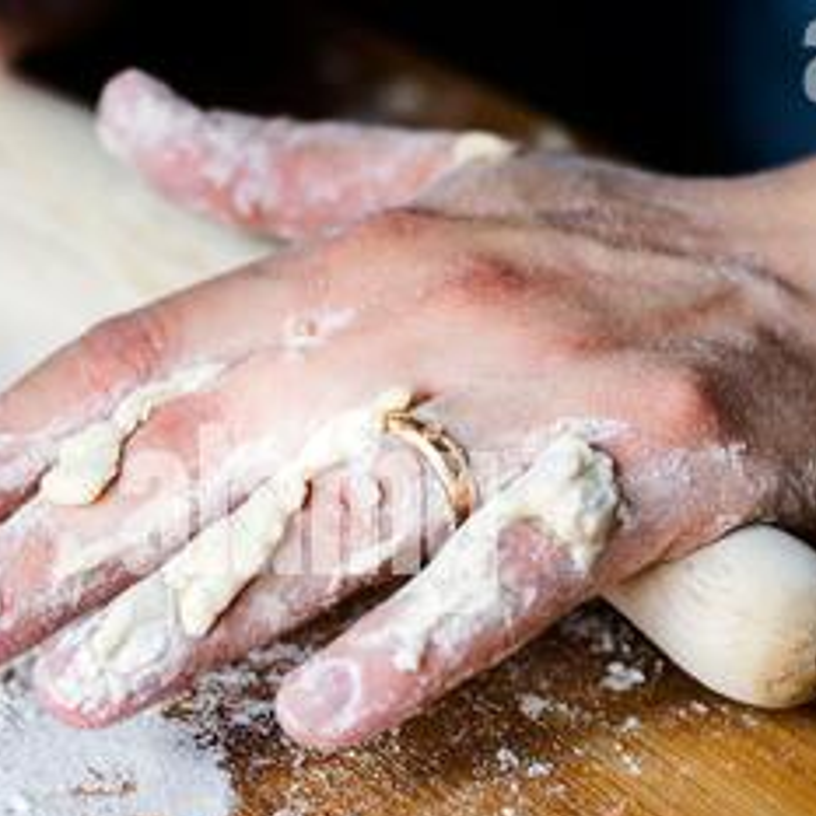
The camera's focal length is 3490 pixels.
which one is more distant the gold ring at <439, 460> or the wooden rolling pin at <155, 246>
The wooden rolling pin
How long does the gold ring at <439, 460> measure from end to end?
19 mm
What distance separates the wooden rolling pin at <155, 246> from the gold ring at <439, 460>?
132 mm
